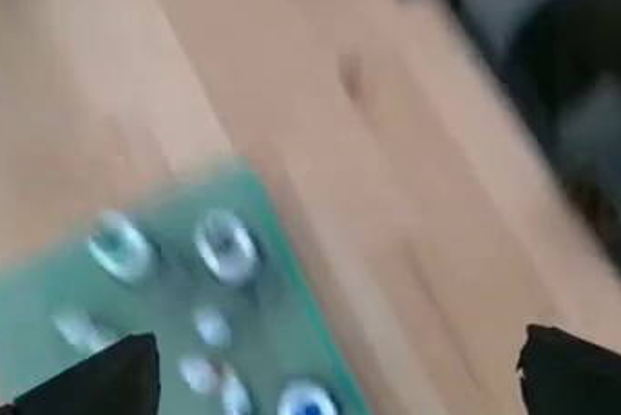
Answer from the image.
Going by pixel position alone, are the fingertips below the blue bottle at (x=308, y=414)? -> No.
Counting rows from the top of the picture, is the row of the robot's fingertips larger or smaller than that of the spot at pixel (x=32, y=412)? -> The row number is smaller for the robot's fingertips.
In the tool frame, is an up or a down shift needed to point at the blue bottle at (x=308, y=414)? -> In the gripper frame, pointing straight at the blue bottle at (x=308, y=414) requires the gripper to move down.
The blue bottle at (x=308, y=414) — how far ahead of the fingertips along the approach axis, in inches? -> In the gripper's forward direction, the gap from the tips to the blue bottle at (x=308, y=414) measures 8.4 inches.
